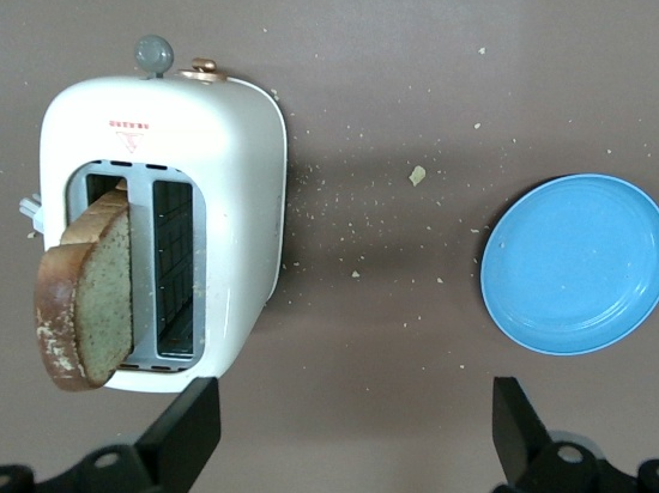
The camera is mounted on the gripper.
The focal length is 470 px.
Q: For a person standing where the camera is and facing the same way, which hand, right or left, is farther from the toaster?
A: right
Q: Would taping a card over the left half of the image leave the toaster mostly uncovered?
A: no
